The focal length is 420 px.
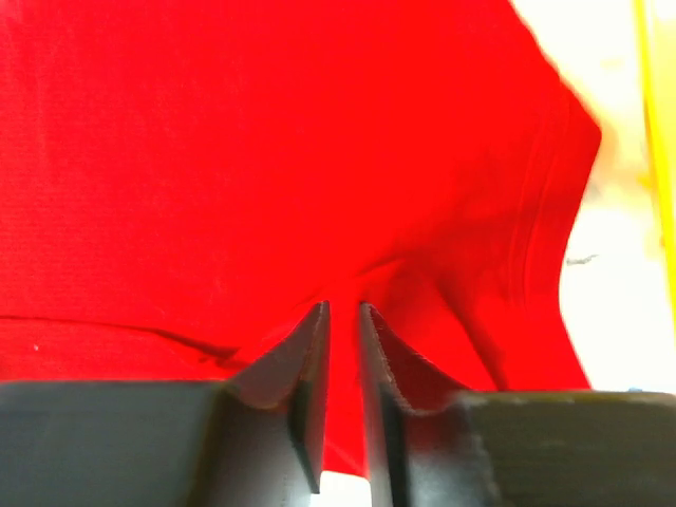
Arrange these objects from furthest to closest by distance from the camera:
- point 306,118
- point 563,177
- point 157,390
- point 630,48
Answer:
point 306,118
point 563,177
point 630,48
point 157,390

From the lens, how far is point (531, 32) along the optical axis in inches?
6.11

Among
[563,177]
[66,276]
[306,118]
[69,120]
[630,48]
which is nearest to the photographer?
[630,48]

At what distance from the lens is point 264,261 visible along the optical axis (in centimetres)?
24.1

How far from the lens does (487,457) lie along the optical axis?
1.18 inches

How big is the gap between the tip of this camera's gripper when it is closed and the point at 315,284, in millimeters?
86

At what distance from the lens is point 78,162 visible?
26.9 centimetres

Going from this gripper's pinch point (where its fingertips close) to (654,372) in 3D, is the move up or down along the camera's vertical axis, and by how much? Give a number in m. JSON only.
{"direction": "down", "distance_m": 0.033}

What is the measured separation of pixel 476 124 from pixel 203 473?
0.569 ft

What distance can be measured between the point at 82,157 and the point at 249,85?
139mm

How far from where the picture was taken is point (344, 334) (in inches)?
9.21

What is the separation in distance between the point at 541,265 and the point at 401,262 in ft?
0.211

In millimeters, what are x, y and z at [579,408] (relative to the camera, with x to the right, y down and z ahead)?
(18, 12, 32)

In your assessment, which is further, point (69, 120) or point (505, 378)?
point (69, 120)

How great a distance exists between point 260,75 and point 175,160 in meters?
0.076

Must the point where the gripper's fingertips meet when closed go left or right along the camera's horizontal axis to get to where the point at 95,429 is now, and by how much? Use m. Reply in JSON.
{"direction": "left", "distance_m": 0.018}

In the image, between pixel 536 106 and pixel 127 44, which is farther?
pixel 127 44

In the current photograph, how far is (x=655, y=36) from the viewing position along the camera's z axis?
0.142 meters

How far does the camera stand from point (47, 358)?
0.383 metres

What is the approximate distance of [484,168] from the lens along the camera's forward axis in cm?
18.0

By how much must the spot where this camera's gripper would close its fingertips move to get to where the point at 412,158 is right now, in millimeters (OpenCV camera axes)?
(31, -64, 40)

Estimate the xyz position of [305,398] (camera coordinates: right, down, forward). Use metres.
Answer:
(-0.007, 0.024, 0.071)

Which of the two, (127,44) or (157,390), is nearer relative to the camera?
(157,390)

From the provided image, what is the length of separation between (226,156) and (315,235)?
0.212 feet

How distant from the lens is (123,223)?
0.275m

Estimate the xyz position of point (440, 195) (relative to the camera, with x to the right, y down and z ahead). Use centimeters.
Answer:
(4.3, -2.9, 19.1)

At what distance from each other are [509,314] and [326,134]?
122 mm
